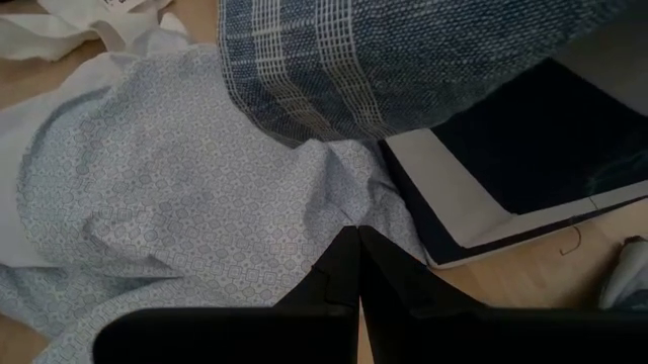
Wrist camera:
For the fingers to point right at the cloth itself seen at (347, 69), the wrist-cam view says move up.
